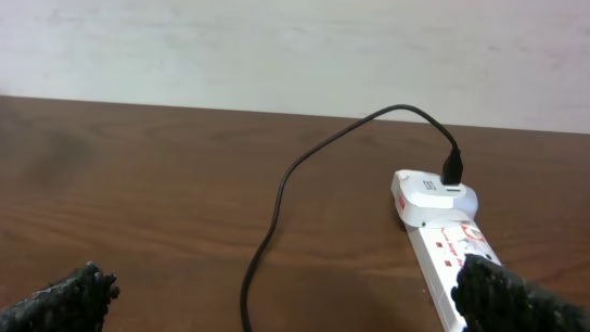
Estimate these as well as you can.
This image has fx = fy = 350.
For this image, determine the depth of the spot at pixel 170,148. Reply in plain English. I'd say 19.2 inches.
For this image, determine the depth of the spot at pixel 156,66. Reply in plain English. I'd say 22.6 inches.
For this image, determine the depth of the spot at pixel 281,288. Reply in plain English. I'd say 11.7 inches.
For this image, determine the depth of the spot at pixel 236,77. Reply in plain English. I'd say 23.1 inches.
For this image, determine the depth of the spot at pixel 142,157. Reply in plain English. I'd say 18.1 inches.
